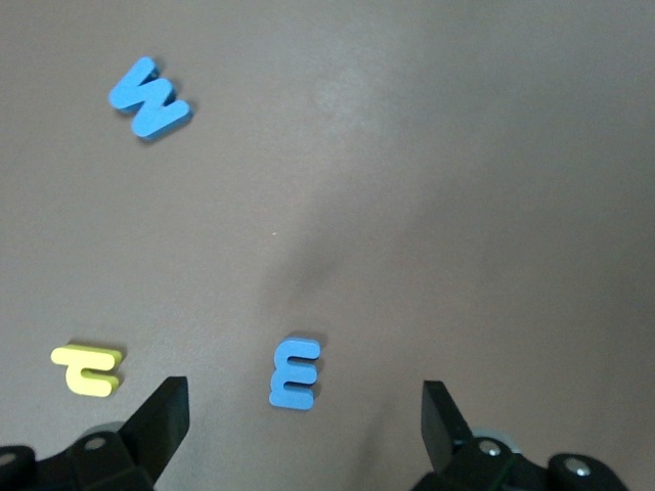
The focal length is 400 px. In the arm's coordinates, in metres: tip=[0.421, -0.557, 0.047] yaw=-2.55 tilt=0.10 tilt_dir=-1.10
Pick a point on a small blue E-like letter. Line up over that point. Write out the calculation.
Small blue E-like letter: at (296, 372)
Where the gripper would land: (310, 367)
Gap right in the picture ≈ -0.008 m
Gap up in the picture ≈ -0.003 m
Picture right, in the arm's axes = (cos(yaw), sin(yaw)) = (cos(-2.55), sin(-2.55)) = (-0.830, -0.558)
Picture up, in the arm's axes = (-sin(yaw), cos(yaw)) = (0.558, -0.830)
Move = gap right × picture right + gap up × picture up = -0.008 × (-0.830, -0.558) + (-0.003) × (0.558, -0.830) = (0.005, 0.007) m
Target = tip + move = (0.421, -0.557) + (0.005, 0.007) = (0.426, -0.550) m
Distance to move = √(0.005² + 0.007²) = 0.009 m
Lined up before the move (within 0.02 m)? 0.009 < 0.02, so yes
